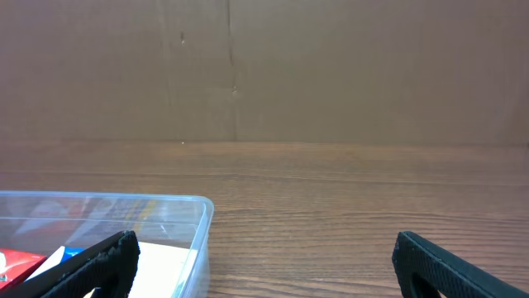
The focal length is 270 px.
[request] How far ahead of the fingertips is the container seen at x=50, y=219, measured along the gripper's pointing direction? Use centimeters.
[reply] The gripper's remaining advance to be level with the container seen at x=50, y=219 is 16.5cm.
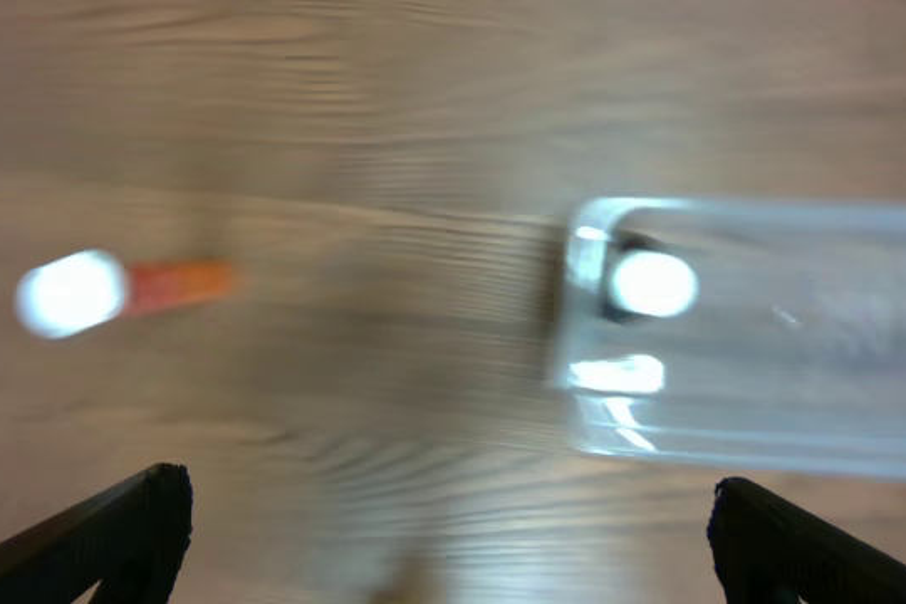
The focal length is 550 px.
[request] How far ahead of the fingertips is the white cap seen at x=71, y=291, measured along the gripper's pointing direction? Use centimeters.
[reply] The gripper's remaining advance to be level with the white cap seen at x=71, y=291 is 15.2cm.
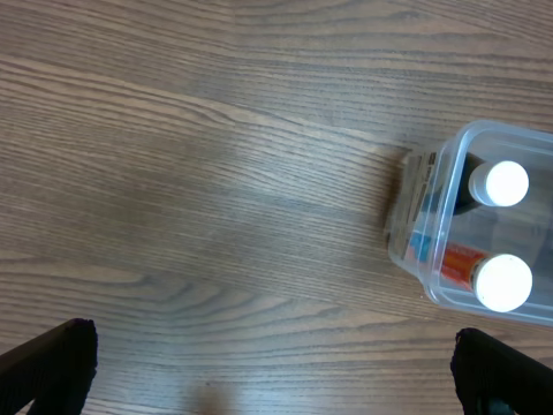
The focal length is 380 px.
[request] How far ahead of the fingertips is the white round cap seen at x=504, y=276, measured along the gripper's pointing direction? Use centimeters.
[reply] The gripper's remaining advance to be level with the white round cap seen at x=504, y=276 is 10.7cm.
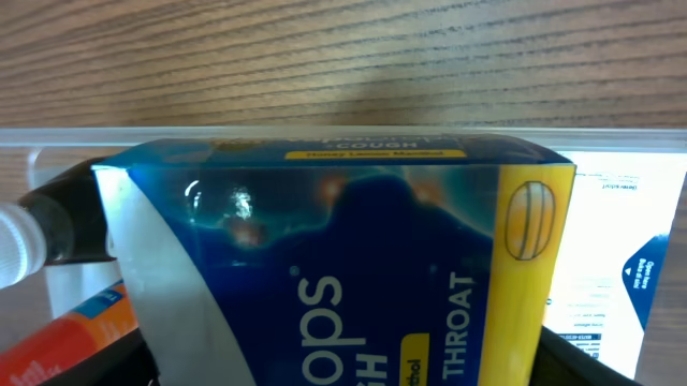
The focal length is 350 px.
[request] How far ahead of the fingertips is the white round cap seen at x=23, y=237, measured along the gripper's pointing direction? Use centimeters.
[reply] The gripper's remaining advance to be level with the white round cap seen at x=23, y=237 is 3.4cm.
